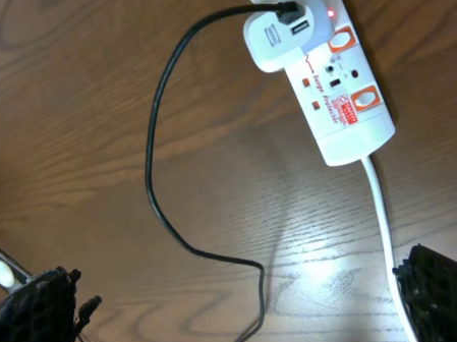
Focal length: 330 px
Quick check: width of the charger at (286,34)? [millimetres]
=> Best guess: 39 mm.
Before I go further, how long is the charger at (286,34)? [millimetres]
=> Probably 66 mm.
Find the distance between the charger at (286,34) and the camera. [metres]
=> Maybe 0.257 m.
